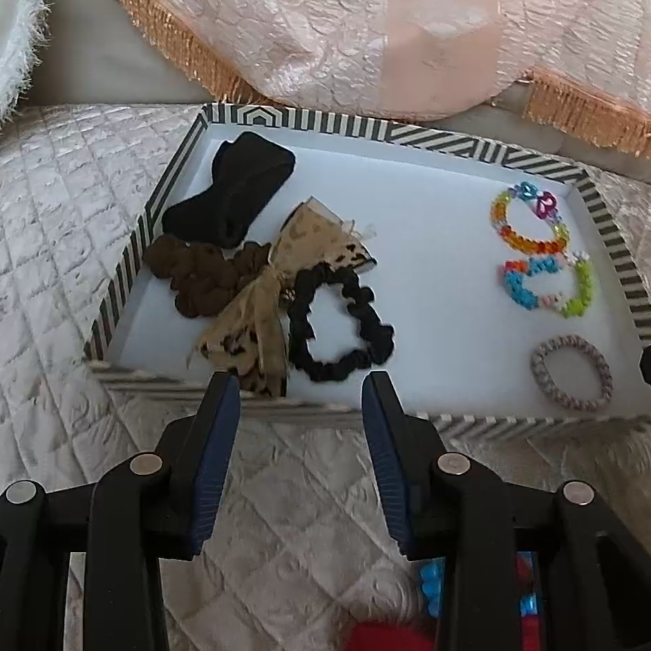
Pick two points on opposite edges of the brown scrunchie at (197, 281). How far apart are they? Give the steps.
Real span ~ 4.0 cm
Edge pixels: (199, 317), (207, 245)
Span in the image = sqrt((207 - 199)**2 + (317 - 245)**2) = 72 px
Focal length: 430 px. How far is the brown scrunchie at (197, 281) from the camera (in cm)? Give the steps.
Distance from the camera = focal length * real span / span in the image = 430 * 4.0 / 72 = 23.9 cm
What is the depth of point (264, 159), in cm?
27.7
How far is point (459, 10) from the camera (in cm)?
28.7
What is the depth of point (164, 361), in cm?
21.6
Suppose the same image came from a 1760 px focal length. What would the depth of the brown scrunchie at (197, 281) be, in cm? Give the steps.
Distance from the camera = focal length * real span / span in the image = 1760 * 4.0 / 72 = 97.8 cm
